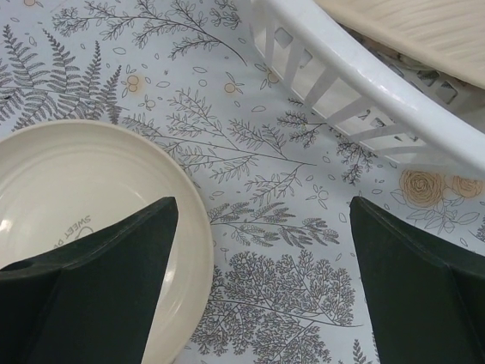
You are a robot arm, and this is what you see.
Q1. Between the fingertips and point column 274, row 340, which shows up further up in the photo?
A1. the fingertips

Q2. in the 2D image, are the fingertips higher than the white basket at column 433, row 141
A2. no

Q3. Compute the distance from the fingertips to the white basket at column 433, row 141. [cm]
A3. 7.3

